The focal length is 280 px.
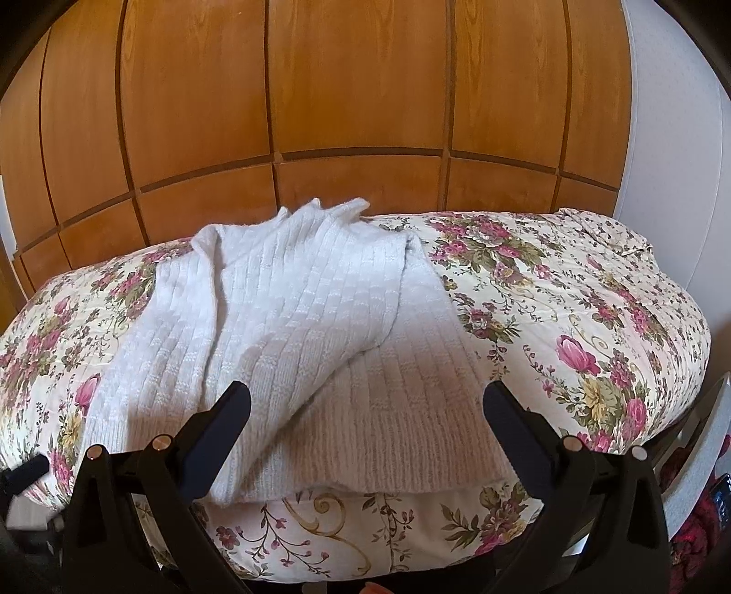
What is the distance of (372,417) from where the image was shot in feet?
0.68

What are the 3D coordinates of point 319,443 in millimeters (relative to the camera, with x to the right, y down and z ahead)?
(-31, 94, 173)

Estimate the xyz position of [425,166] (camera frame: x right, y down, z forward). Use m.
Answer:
(0.139, -0.318, 0.577)

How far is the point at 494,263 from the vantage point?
1.368ft

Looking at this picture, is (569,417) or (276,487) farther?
(569,417)

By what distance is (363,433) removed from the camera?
7.52 inches

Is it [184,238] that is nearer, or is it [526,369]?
[526,369]

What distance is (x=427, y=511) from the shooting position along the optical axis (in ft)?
0.53

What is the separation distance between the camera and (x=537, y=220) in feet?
1.88

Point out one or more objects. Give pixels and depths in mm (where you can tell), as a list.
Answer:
- wardrobe [357, 92]: 453 mm
- white wall [676, 160]
- garment [283, 329]: 245 mm
- bedspread [594, 320]: 300 mm

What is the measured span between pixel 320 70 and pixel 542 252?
57.1 cm

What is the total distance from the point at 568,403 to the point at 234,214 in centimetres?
69.6

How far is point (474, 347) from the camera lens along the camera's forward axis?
0.880 ft

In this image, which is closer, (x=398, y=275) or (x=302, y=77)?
(x=398, y=275)

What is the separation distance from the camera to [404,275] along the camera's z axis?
34.8 cm

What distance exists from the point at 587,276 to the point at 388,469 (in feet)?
1.63

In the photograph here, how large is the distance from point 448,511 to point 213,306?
0.995 feet

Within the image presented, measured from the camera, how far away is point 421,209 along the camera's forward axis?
64.3 cm
